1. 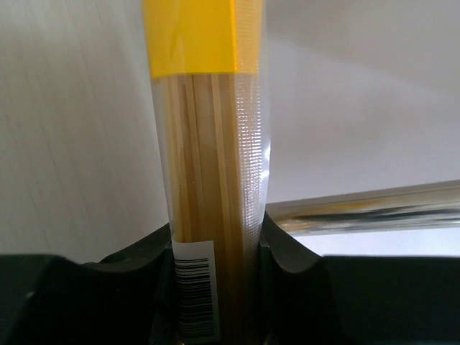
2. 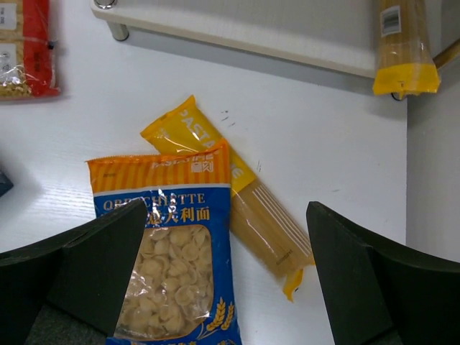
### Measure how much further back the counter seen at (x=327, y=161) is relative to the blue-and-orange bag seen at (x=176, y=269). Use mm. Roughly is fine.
96 mm.

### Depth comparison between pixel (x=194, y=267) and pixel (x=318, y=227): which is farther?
Pixel (x=194, y=267).

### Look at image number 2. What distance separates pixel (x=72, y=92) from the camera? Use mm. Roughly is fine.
409 mm.

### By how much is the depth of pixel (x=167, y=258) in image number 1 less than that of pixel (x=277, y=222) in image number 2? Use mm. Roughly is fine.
281 mm.

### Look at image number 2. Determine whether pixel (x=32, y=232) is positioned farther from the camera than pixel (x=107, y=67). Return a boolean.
False

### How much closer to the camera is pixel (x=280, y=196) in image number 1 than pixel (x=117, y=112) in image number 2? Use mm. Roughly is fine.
162 mm.

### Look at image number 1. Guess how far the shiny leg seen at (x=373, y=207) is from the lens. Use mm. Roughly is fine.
172 mm.

